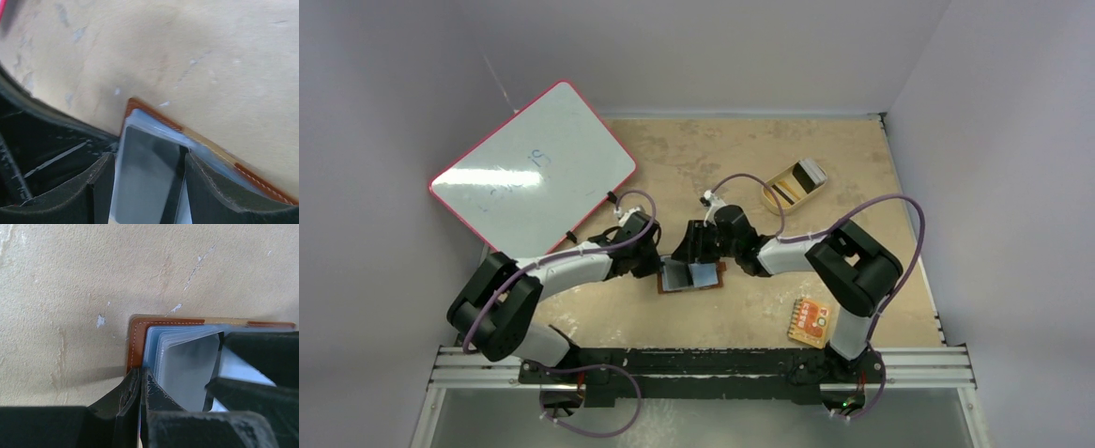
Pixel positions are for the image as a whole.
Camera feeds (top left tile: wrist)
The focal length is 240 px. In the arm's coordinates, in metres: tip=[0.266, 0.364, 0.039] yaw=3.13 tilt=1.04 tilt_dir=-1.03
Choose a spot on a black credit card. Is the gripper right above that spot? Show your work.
Black credit card: pixel (147, 178)
Going straight down, the gripper lands at: (166, 153)
Offset right in the image ≈ -0.018 m
Offset up in the image ≈ -0.020 m
Image right, in the arm's axes = (cos(yaw), sin(yaw)) = (cos(3.13), sin(3.13)) = (-1.000, 0.012)
Image up, in the arm's axes = (-sin(yaw), cos(yaw)) = (-0.012, -1.000)
Move = offset right * image right + offset up * image up = -0.018 * (-1.000, 0.012) + (-0.020) * (-0.012, -1.000) = (0.018, 0.020) m
Target = tip + move = (0.266, 0.364) + (0.018, 0.020) = (0.284, 0.384) m
Distance to move = sqrt(0.018^2 + 0.020^2) = 0.027 m
Lined up (within 0.02 m)? 0.027 >= 0.02, so no
